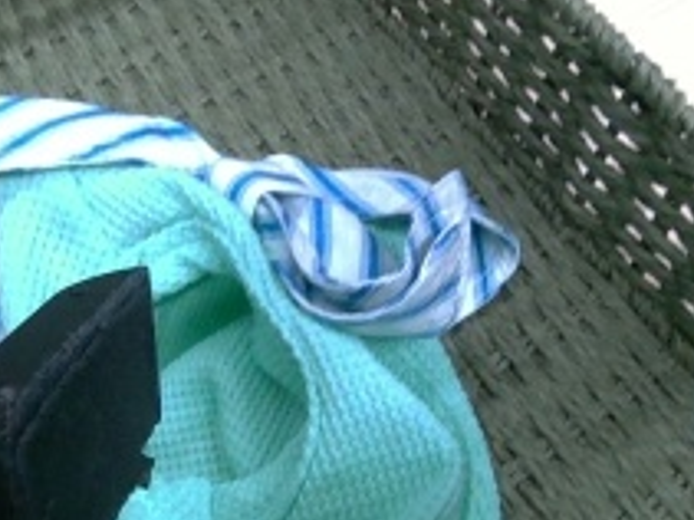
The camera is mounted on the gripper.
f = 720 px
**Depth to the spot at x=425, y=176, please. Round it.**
22 centimeters, roughly.

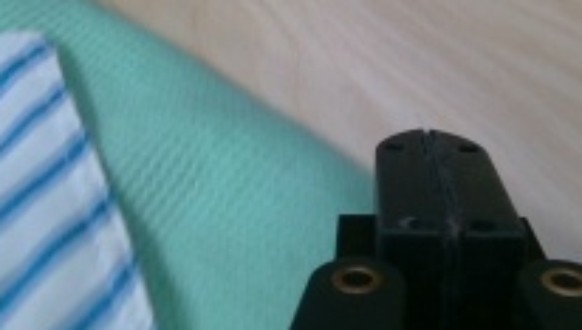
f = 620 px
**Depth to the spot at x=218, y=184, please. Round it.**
15 centimeters, roughly.

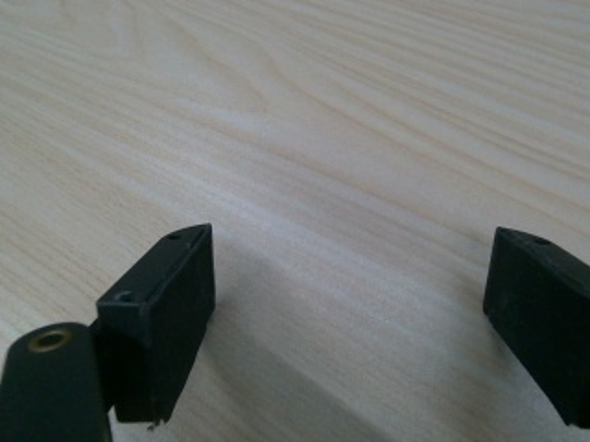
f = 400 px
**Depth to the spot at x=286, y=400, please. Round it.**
9 centimeters, roughly.

